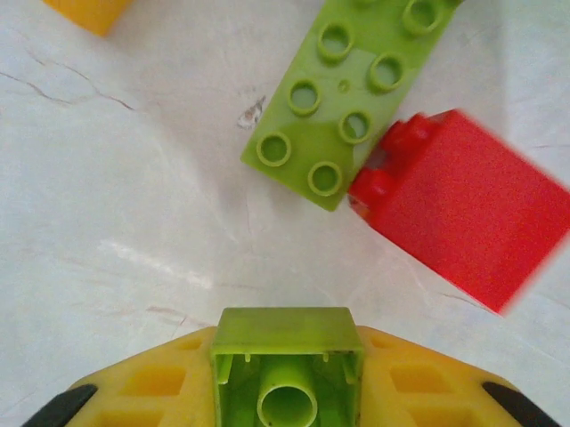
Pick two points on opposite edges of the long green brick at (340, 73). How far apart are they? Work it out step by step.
Real size ≈ 3.1 cm
Edge pixels: (299, 49), (397, 107)
Apparent size = √((397 - 299)² + (107 - 49)²) = 114 px
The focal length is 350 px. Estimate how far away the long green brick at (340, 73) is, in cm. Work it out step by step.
Depth = focal length · real size / apparent size = 350 · 3.1 / 114 = 9.5 cm
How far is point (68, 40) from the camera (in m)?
0.106
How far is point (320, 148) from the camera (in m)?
0.096
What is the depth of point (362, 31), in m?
0.091
